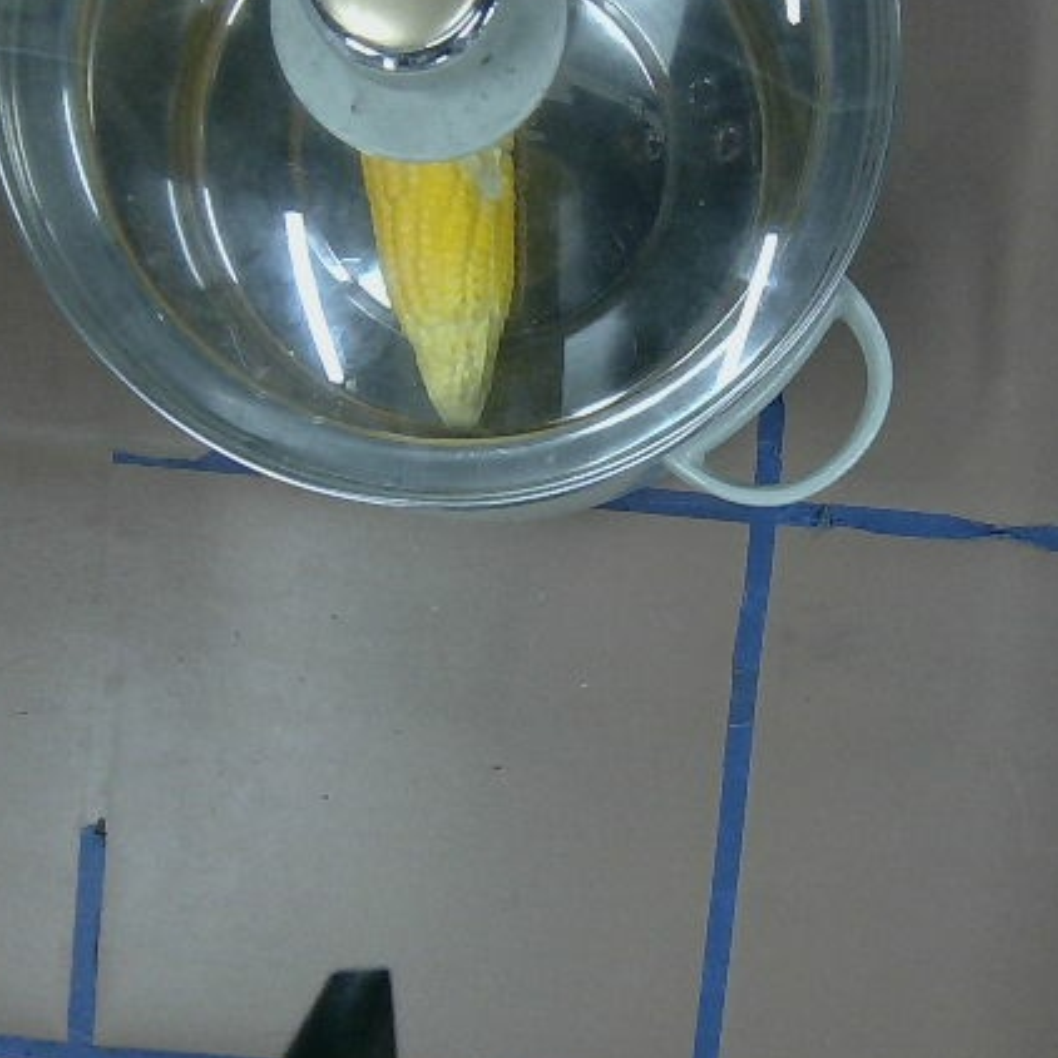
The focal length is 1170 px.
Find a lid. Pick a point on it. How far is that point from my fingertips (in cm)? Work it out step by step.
Where the fingertips would meet: at (740, 986), depth: about 16.0 cm
Lid: at (302, 292), depth: about 39.4 cm
Ahead = object depth - fingertip depth = 39.4 - 16.0 = 23.4 cm
Right of the fingertips: about -13.1 cm
Down from the fingertips: about -15.1 cm
Straight-line distance = sqrt(ahead^2 + right^2 + down^2) = sqrt(23.4^2 + (-13.1)^2 + (-15.1)^2) = 30.8 cm
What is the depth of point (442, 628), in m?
0.452
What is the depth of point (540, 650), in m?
0.453
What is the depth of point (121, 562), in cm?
44.9
